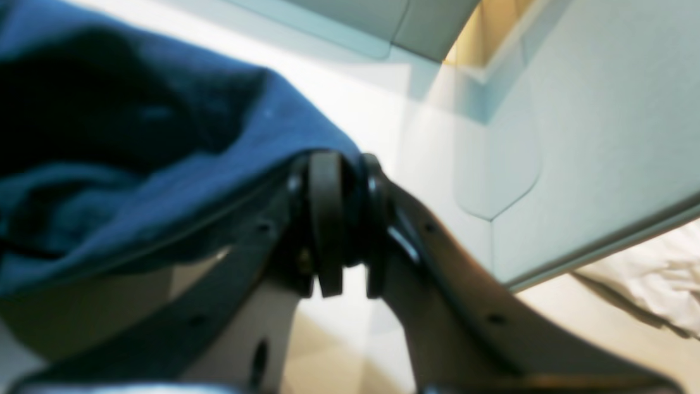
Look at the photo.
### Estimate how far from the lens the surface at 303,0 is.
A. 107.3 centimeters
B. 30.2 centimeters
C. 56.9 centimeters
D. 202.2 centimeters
C

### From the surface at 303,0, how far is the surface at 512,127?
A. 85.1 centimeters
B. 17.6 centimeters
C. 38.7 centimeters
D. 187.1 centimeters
C

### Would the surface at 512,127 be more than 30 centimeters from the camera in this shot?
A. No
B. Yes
B

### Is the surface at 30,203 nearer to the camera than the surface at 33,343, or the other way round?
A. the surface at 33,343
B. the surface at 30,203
B

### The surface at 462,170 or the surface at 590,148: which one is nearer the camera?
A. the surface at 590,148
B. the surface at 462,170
A

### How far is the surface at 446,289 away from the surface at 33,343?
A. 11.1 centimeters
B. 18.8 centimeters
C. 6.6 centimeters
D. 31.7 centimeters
D

